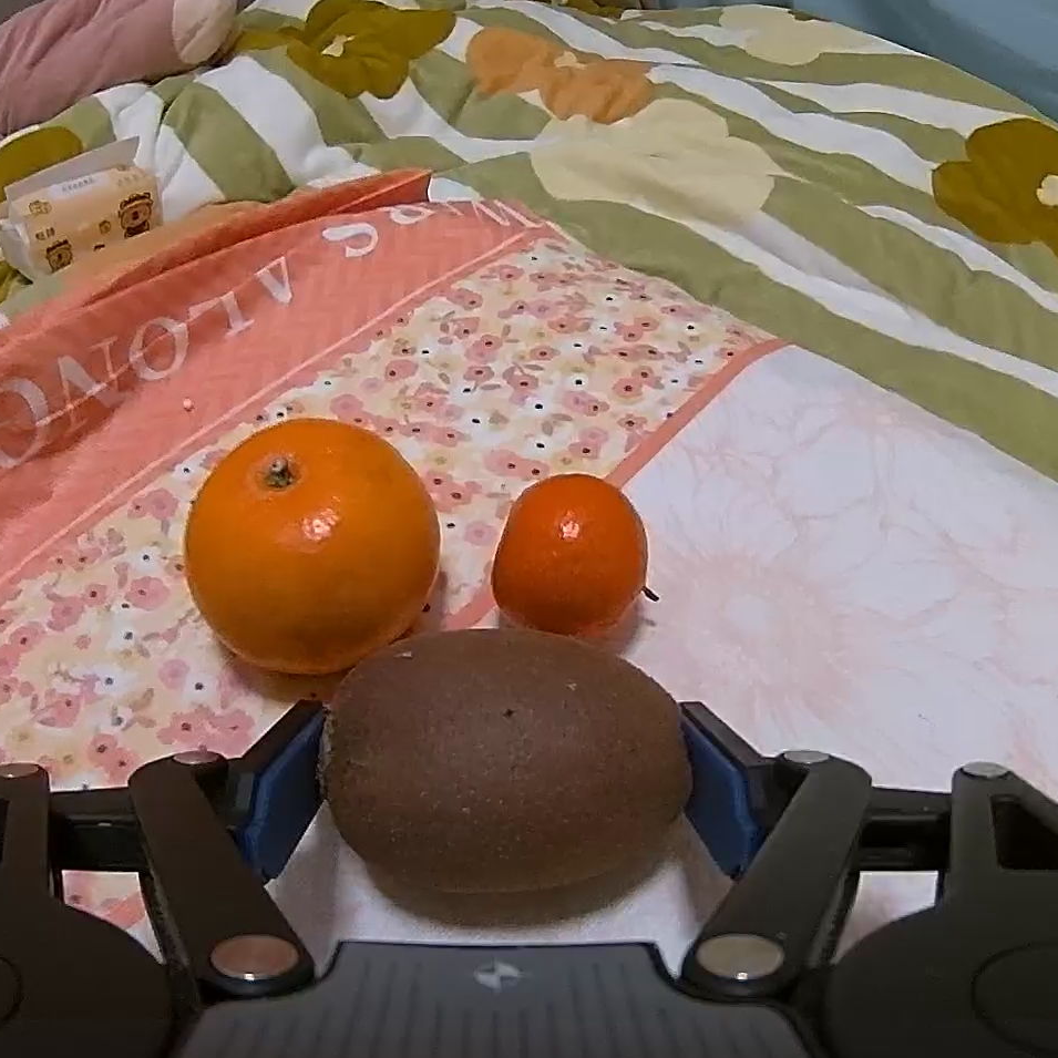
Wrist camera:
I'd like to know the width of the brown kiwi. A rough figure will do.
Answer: 56 millimeters
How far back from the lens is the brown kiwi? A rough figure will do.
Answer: 114 millimeters
